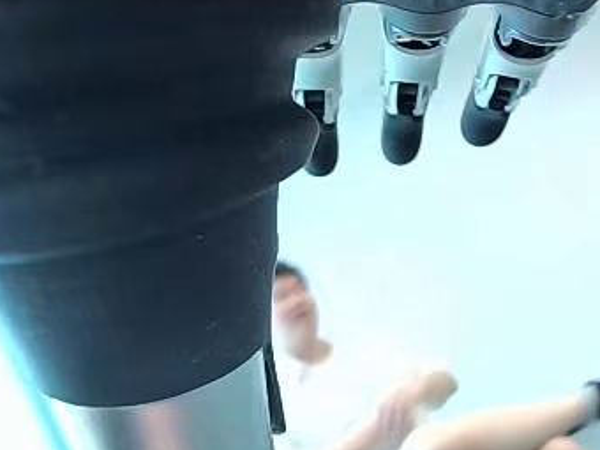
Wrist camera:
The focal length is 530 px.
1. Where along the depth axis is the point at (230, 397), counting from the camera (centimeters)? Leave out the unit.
7.6
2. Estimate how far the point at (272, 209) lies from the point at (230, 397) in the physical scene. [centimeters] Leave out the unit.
2.8
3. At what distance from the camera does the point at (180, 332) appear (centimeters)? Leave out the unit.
6.7
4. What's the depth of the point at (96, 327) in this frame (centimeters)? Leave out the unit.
6.5
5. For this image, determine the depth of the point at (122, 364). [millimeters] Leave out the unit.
68
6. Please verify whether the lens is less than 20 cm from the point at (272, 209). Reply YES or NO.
YES
